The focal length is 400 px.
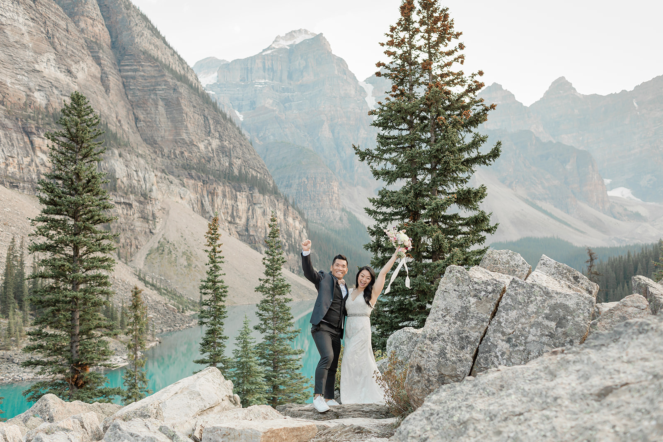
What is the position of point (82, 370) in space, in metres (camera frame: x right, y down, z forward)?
(-13.14, 7.86, 20.84)

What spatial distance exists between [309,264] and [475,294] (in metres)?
3.17

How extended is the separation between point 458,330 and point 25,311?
79.8 meters

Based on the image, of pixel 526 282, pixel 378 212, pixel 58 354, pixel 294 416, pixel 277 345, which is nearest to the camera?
pixel 526 282

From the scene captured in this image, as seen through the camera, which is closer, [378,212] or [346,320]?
[346,320]

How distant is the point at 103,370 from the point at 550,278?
2536 inches

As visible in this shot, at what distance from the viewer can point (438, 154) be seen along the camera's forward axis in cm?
1423

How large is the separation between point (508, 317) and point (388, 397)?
281cm

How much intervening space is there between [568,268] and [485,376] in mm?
5505

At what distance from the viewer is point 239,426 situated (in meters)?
5.71

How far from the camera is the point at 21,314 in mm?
62094

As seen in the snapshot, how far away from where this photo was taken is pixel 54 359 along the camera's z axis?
21.0m

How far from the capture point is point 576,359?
3.52 m

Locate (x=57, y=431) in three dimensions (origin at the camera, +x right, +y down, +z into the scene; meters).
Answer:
(-4.83, 3.72, 6.98)

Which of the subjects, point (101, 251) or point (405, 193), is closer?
point (405, 193)

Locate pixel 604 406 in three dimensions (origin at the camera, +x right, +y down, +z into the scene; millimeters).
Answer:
(1940, 1317, 2812)

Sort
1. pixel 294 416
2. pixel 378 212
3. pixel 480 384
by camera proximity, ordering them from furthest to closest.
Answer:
pixel 378 212 > pixel 294 416 > pixel 480 384

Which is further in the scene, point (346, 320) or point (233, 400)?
point (233, 400)

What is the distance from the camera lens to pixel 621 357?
319 centimetres

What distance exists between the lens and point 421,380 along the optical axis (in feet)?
19.4

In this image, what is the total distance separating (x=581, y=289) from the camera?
626cm

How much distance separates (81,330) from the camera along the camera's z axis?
2092 cm

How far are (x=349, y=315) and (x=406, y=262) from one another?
7.53 meters
